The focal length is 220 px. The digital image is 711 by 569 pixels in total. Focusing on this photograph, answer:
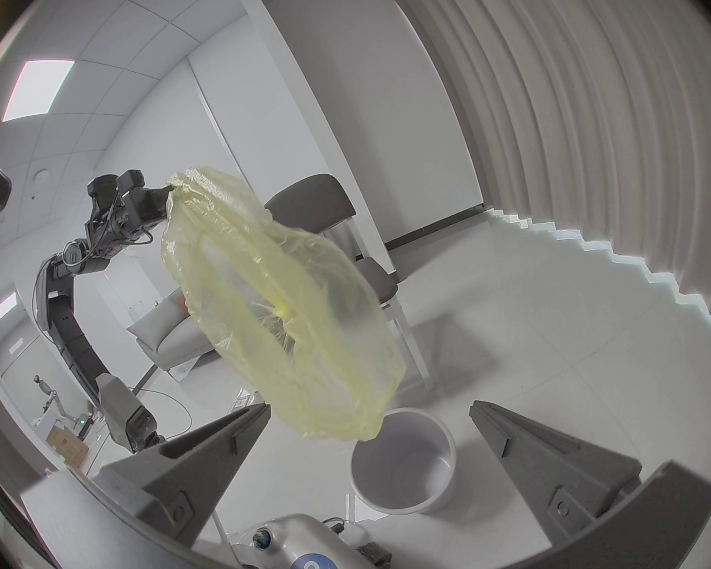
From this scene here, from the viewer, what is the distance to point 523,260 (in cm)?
104.1

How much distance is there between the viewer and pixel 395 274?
1475 mm

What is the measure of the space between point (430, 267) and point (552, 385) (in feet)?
3.614

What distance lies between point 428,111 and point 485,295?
1.744 meters

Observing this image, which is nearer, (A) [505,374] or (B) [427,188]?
(A) [505,374]

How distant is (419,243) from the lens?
197.6 centimetres

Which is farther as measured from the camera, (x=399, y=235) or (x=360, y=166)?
(x=399, y=235)

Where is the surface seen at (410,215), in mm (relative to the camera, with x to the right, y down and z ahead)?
(517, -658, 1992)

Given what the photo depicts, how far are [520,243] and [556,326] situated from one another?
2.644ft

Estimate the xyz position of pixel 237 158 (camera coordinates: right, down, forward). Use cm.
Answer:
(-112.0, -120.4, 177.8)

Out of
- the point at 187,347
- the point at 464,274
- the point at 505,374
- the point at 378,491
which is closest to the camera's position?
the point at 378,491

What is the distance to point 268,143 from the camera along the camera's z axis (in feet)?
5.632

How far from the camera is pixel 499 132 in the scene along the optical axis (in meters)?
1.200

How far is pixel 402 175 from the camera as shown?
6.034 feet

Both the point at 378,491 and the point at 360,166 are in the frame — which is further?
the point at 360,166

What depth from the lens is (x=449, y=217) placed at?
1.992 meters

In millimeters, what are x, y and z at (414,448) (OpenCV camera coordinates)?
(162, 460, 502)

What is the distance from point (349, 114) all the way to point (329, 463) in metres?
2.350

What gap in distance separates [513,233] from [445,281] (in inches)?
28.43

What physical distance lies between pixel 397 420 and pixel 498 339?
537 millimetres

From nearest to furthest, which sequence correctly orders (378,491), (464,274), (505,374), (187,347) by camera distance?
1. (378,491)
2. (505,374)
3. (464,274)
4. (187,347)

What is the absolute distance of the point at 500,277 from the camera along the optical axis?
102.2 cm

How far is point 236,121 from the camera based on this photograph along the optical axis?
1.633 metres
